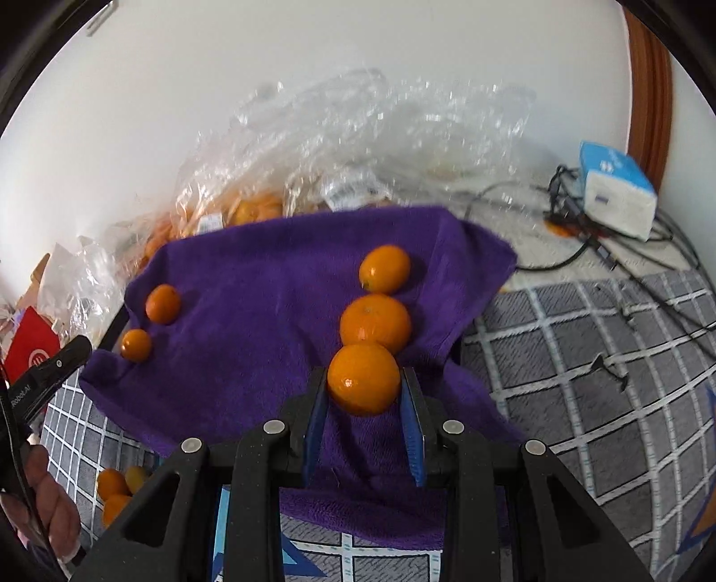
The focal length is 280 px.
Edge to edge, how wide is the mandarin at pixel <364, 378>? Answer: The mandarin at pixel <364, 378>: about 1.1 in.
